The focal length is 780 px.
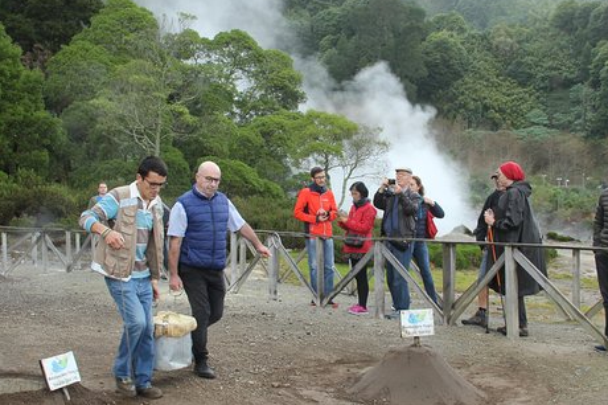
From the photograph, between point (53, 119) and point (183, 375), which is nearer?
point (183, 375)

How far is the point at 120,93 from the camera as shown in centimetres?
2875

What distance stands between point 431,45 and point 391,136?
1688 centimetres

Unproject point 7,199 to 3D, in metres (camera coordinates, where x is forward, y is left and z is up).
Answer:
(25.68, 9.57, 0.10)

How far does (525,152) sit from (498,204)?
5755cm

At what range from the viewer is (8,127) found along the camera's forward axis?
29034mm

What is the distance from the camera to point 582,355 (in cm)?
696

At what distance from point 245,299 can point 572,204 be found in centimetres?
3792

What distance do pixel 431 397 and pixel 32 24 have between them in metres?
38.6

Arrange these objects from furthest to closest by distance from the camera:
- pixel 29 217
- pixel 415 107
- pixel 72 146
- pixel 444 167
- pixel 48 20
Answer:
pixel 415 107 > pixel 444 167 > pixel 48 20 > pixel 72 146 > pixel 29 217

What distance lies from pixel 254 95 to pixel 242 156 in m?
4.36

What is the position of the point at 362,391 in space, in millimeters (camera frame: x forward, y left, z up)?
(5891, -446, -1428)

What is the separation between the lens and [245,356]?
722cm

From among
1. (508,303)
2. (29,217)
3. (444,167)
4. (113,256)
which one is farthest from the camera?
(444,167)

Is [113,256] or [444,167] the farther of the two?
[444,167]

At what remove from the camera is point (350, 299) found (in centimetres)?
1140

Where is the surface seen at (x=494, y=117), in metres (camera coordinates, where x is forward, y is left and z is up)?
(72.74, -17.89, 7.99)

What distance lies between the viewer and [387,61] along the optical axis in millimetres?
70623

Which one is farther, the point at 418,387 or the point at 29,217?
the point at 29,217

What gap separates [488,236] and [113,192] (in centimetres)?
435

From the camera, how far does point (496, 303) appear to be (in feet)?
39.0

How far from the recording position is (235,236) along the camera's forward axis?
41.3 ft

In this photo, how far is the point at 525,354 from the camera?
23.4 feet
